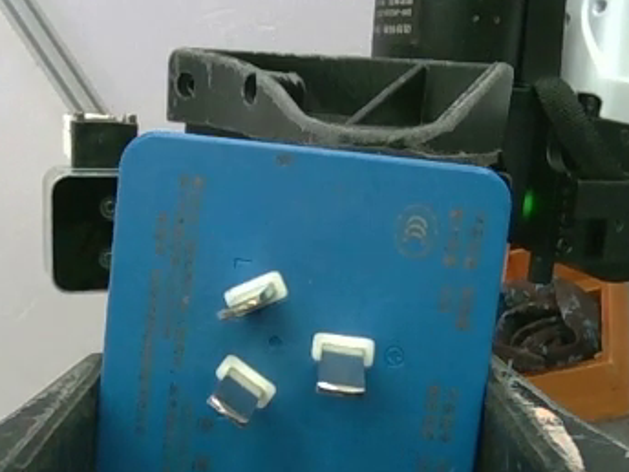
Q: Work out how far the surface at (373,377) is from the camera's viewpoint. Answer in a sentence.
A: The depth at the surface at (373,377) is 120mm.
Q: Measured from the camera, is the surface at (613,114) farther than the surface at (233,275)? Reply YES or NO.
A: YES
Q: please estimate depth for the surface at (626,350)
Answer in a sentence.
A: The camera sees the surface at (626,350) at a depth of 563mm.
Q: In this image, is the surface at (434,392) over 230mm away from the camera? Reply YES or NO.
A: NO
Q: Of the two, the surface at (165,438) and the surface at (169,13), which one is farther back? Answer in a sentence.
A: Of the surface at (165,438) and the surface at (169,13), the one farther from the camera is the surface at (169,13).
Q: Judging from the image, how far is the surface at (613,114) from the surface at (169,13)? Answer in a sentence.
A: Measured point to point, the surface at (613,114) and the surface at (169,13) are 666mm apart.
